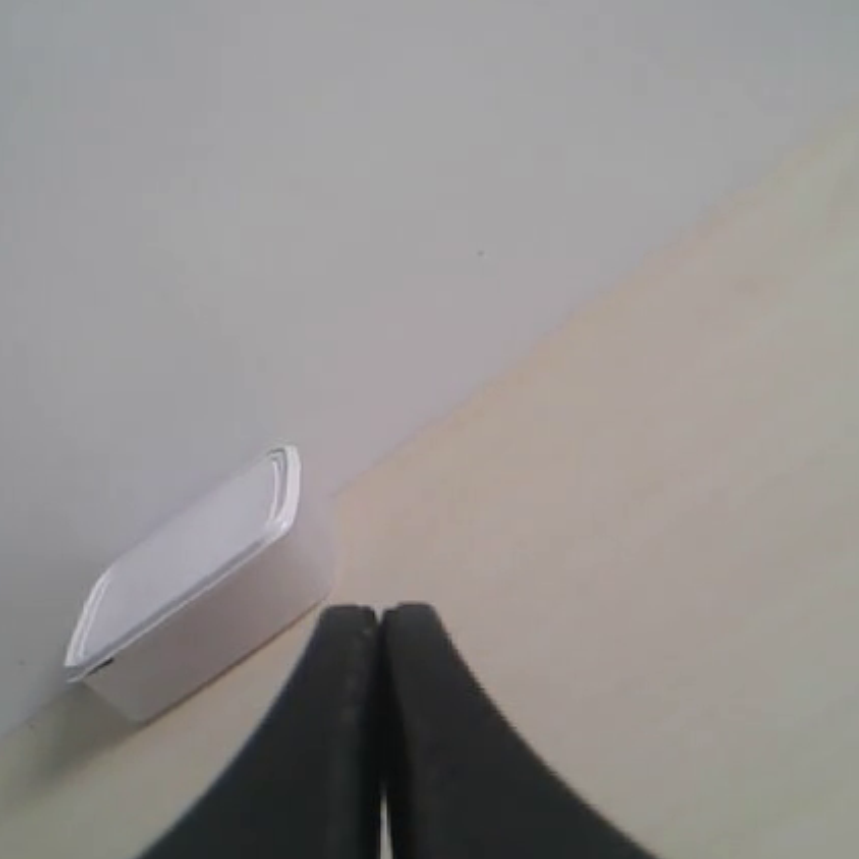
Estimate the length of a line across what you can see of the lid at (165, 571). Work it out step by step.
Physical size ≈ 19.2 cm
Edge pixels: (70, 641), (299, 475)
Size in pixels = √((299 - 70)² + (641 - 475)²) = 283 px
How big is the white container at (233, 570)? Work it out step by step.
Physical size ≈ 18.5 cm
Edge pixels: (80, 681), (321, 506)
Size in pixels = √((321 - 80)² + (681 - 506)²) = 298 px
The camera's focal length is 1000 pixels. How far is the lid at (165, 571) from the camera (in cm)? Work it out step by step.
Distance from the camera = focal length × physical size / size in pixels = 1000 × 19.2 / 283 = 67.8 cm
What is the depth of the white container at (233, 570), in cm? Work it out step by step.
Distance from the camera = focal length × physical size / size in pixels = 1000 × 18.5 / 298 = 62.1 cm
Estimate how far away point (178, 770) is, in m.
0.579
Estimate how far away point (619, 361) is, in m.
0.609
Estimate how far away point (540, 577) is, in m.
0.492
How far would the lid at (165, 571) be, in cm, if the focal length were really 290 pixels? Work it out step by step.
Distance from the camera = focal length × physical size / size in pixels = 290 × 19.2 / 283 = 19.7 cm
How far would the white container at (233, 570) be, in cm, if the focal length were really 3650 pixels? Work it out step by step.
Distance from the camera = focal length × physical size / size in pixels = 3650 × 18.5 / 298 = 226.6 cm
